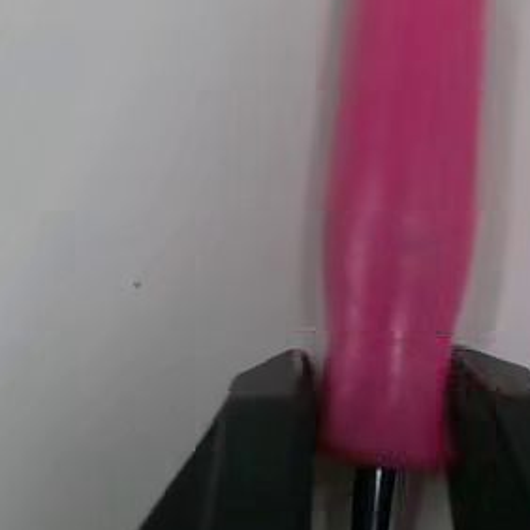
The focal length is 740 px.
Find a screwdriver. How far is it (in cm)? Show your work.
Position in the image: (408, 132)
Endpoints: (327, 308), (455, 315)
Size in pixels = √((455 - 327)² + (315 - 308)²) = 128 px
Real size ≈ 1.6 cm
Depth = focal length · real size / size in pixels = 740 · 1.6 / 128 = 9.2 cm
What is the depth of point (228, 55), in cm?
11.8
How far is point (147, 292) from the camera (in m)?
0.11
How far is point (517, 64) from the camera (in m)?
0.12
